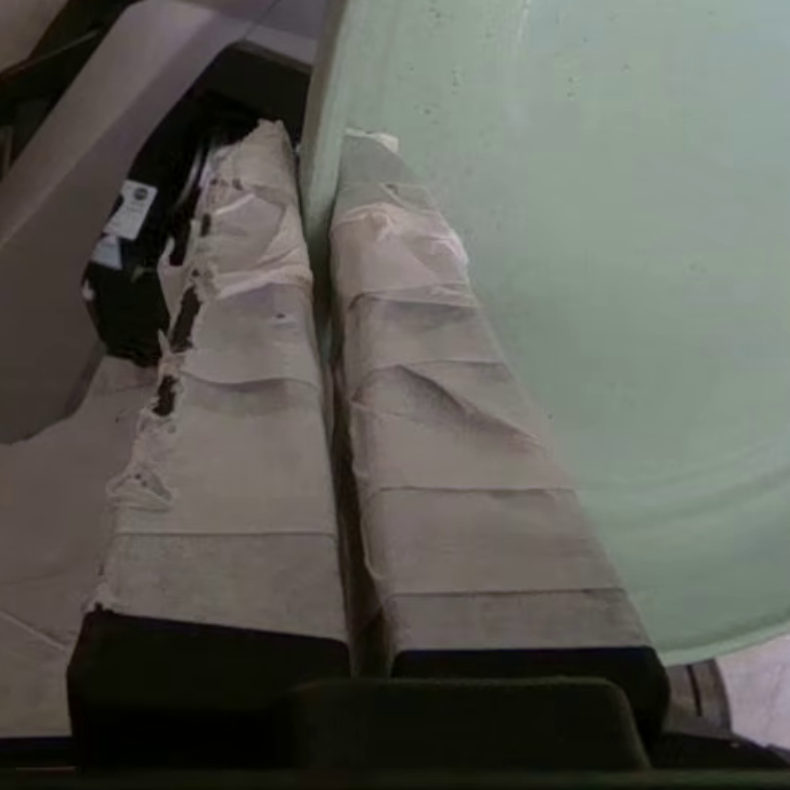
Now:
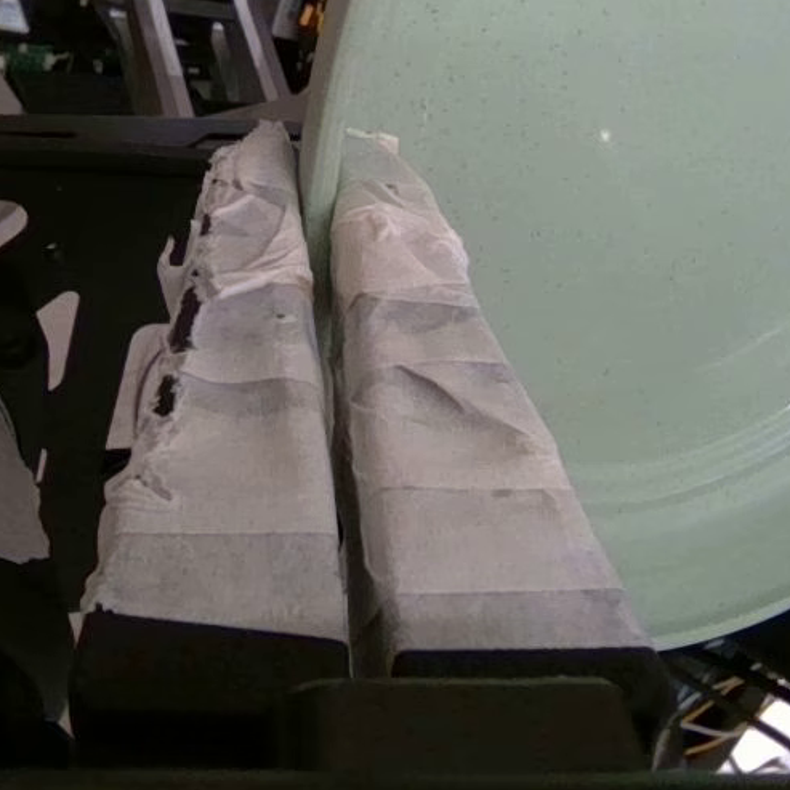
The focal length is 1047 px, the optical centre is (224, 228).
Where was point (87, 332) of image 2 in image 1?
out of view
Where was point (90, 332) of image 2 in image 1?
out of view
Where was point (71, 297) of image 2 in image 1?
out of view
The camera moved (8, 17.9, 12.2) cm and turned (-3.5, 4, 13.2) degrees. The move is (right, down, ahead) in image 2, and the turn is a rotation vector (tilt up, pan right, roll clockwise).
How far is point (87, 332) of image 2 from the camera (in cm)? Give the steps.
Match in image 1: out of view, so can't triangulate
Estimated depth ≈ 26.4 cm
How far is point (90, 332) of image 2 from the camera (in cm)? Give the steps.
Match in image 1: out of view, so can't triangulate
Estimated depth ≈ 26.4 cm
